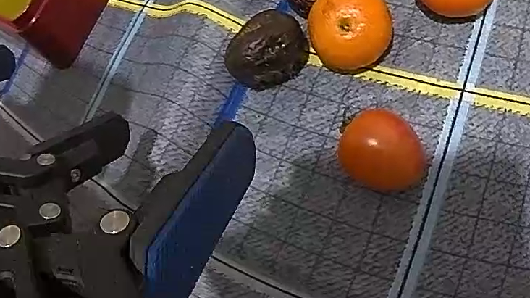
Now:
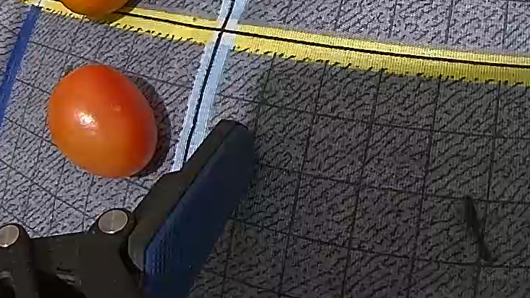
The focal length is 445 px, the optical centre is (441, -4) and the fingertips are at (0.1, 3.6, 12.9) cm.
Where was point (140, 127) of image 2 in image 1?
[415, 156]
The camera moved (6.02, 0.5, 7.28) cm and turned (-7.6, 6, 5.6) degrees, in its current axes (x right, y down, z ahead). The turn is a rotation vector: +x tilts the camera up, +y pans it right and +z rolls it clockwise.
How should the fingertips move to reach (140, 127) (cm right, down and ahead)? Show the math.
Match in image 1: (415, 156)
Lens distortion: too large to triangulate
Depth by eye ≈ 9.5 cm
Right of the camera ≈ -8.0 cm
Down from the camera ≈ 3.5 cm
Offset = (right, down, depth) - fingertips = (-8.0, 3.5, 9.5) - (0.1, 3.6, 12.9) = (-8.1, -0.1, -3.4) cm
Is that point where the fingertips would close? no
